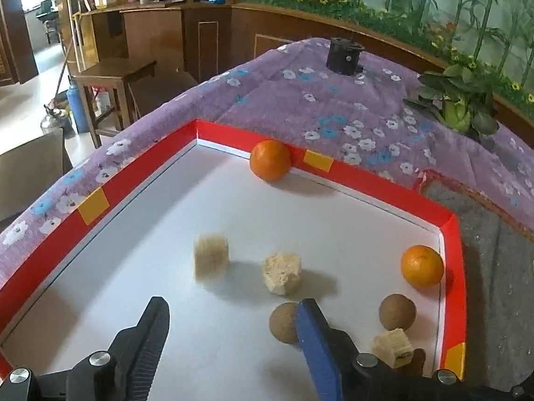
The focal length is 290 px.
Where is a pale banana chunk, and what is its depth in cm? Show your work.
Location: (211, 256)
Opposite edges: (192, 258), (228, 258)
Apparent size = 228 - 192 = 36 px
Physical size ≈ 2.1 cm
Distance = focal length · physical size / apparent size = 290 · 2.1 / 36 = 16.9 cm
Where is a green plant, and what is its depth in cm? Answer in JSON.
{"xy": [459, 105], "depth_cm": 32.1}
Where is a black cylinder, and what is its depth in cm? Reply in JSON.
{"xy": [346, 56], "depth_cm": 42.2}
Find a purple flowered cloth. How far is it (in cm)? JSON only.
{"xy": [352, 95], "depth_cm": 38.4}
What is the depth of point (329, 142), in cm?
29.7
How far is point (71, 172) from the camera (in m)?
0.240
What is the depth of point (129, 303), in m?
0.163
